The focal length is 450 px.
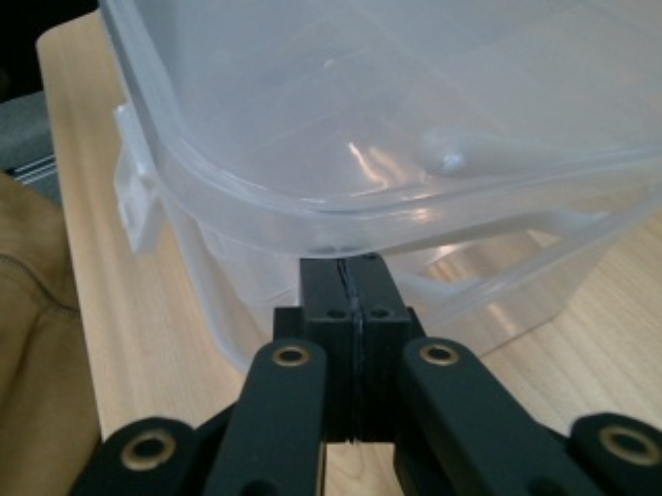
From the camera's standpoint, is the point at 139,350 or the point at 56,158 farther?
the point at 56,158

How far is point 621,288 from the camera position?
0.259 metres

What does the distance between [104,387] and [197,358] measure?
0.192 ft

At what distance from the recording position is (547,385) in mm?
234

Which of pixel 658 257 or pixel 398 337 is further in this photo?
pixel 658 257

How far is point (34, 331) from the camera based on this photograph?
11.02 inches

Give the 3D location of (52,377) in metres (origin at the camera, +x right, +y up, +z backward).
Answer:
(-0.176, -0.082, -0.272)

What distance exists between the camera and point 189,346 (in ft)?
0.877

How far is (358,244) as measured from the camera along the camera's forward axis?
113mm

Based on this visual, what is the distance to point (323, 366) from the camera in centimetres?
6.9

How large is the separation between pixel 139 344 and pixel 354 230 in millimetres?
216

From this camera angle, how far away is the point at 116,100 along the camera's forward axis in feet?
1.399

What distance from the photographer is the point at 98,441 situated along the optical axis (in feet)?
0.853

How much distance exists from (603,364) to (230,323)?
0.203 metres

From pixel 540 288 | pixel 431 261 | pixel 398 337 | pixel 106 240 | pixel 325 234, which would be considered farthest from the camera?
pixel 106 240

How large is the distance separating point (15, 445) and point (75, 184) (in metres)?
0.212

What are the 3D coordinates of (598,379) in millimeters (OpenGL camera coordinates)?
(133, -66, -233)

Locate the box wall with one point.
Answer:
(441, 280)
